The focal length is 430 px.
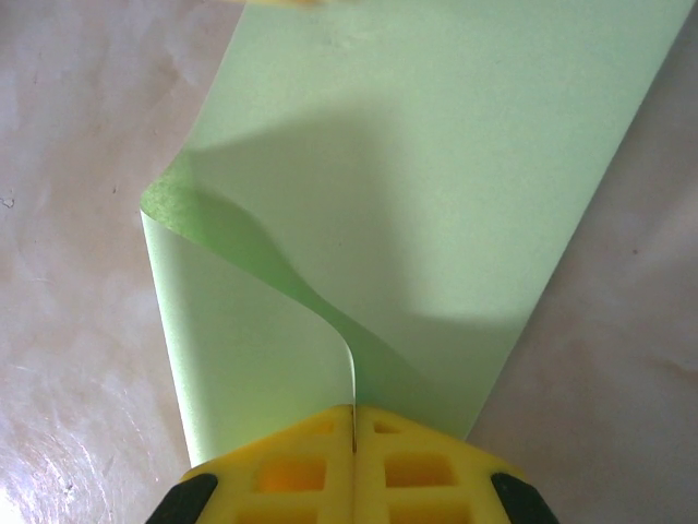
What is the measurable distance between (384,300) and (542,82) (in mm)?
56

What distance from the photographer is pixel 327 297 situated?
100 mm

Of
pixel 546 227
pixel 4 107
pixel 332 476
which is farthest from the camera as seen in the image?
pixel 4 107

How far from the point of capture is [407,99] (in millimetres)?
97

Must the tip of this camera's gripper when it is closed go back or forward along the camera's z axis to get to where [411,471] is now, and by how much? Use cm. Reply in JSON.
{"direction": "back", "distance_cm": 2.1}

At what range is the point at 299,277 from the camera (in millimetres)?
103

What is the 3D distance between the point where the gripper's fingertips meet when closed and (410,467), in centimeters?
2.4

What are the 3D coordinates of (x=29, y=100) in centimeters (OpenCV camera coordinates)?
(-10.8, -5.6, 14.3)

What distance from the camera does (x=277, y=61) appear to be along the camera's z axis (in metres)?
0.110

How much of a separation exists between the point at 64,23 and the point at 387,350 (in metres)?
0.150

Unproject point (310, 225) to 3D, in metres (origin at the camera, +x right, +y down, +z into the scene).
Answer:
(-0.009, -0.010, 0.103)

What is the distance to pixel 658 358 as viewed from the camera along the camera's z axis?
0.254 feet

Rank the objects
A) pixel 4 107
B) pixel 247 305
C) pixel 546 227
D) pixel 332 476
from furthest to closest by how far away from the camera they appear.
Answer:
1. pixel 4 107
2. pixel 247 305
3. pixel 546 227
4. pixel 332 476

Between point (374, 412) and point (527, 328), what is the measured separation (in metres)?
0.035

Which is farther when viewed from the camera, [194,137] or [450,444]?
[194,137]

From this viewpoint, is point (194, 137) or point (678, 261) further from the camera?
point (194, 137)

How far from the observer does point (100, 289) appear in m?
0.126

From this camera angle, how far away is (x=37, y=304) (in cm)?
13.5

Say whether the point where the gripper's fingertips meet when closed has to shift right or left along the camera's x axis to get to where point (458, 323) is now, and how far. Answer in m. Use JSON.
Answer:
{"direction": "right", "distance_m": 0.022}

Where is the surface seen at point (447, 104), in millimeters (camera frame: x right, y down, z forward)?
(22, -36, 94)

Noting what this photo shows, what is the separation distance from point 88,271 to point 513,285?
119mm

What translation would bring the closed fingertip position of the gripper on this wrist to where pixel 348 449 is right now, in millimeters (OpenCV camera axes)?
(-1, -5, -22)

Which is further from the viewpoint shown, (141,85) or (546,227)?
(141,85)

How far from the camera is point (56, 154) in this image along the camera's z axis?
13.7 cm

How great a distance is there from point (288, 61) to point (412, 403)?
0.088 metres

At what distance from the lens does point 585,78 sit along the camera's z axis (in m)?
0.085
